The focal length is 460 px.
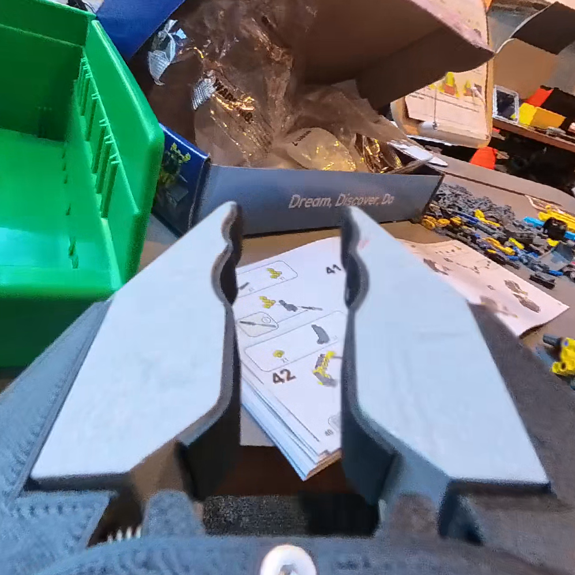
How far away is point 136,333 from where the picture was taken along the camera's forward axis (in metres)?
0.088

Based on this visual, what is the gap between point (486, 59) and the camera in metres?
0.435

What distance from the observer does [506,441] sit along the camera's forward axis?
69mm

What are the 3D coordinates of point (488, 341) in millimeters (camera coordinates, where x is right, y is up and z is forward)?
(37, -9, 85)

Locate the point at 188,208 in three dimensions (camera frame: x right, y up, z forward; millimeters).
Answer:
(-63, 52, 293)

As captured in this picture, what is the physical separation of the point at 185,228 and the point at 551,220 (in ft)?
1.783

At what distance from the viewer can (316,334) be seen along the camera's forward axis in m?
0.253

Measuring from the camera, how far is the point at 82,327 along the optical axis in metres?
0.089

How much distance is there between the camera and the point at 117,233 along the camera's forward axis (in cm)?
17.1

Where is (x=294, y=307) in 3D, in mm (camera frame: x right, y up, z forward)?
(4, -9, 267)

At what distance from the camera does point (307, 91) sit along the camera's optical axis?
0.437 meters

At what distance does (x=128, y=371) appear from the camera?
3.17 inches

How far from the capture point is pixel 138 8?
0.304 m
